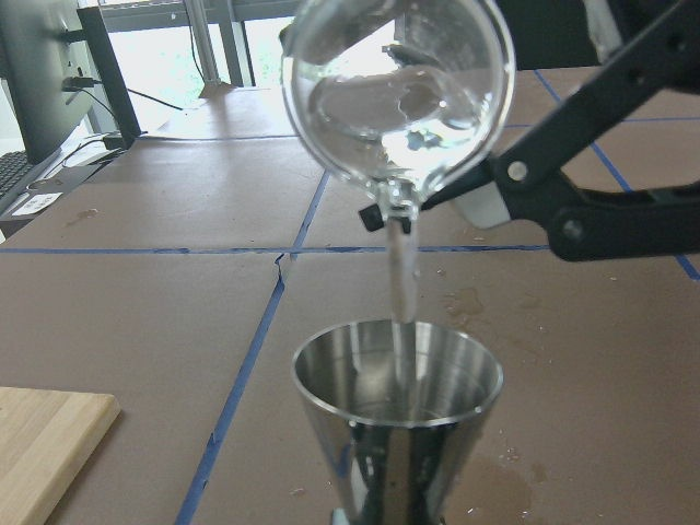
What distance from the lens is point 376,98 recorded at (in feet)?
0.391

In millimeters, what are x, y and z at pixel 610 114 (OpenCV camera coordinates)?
(59, -34, 115)

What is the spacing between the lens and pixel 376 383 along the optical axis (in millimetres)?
185

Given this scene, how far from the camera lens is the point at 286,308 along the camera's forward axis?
49.3 centimetres

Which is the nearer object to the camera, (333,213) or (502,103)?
(502,103)

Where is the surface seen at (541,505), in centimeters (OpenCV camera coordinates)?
(11.5, 14.4, 30.4)

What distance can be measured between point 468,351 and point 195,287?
39.9cm

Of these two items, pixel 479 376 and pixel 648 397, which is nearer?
pixel 479 376

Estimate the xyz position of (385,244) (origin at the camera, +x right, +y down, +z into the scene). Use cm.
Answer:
(4.0, -2.4, 57.9)

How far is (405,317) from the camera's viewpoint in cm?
17.3

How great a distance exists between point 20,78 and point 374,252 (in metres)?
0.628

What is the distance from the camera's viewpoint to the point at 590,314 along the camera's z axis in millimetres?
446

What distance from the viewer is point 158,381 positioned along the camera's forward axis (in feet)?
1.389

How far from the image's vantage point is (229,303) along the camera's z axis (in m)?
0.508

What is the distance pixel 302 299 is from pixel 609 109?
410mm

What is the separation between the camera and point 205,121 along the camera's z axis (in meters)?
1.062

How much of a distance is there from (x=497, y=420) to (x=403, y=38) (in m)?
0.308

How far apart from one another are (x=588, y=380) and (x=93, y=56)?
3.343ft

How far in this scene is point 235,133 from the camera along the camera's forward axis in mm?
973

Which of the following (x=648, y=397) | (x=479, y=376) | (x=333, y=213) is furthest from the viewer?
(x=333, y=213)

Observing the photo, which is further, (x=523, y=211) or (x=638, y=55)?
(x=523, y=211)

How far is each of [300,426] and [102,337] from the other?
0.756ft

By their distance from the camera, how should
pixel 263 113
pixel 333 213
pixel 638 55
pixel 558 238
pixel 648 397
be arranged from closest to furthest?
1. pixel 638 55
2. pixel 558 238
3. pixel 648 397
4. pixel 333 213
5. pixel 263 113
